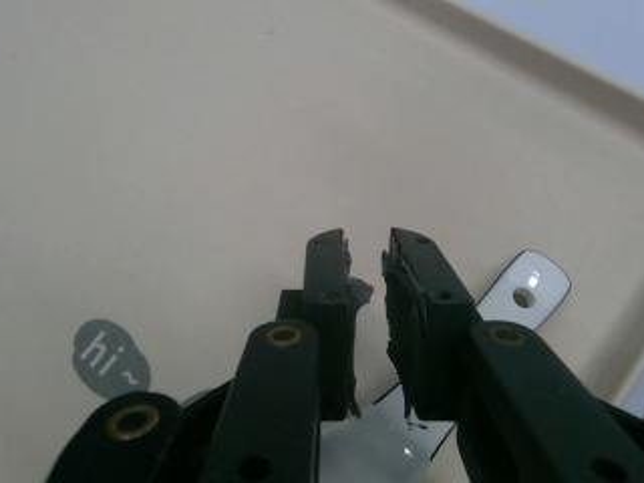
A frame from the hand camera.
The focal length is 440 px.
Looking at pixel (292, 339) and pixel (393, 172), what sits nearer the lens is pixel (292, 339).
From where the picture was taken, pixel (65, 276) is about 15.0cm away.
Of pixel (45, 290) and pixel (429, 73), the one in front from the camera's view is pixel (45, 290).
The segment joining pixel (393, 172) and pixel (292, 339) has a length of 9.9cm.
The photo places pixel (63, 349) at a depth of 13.9cm.
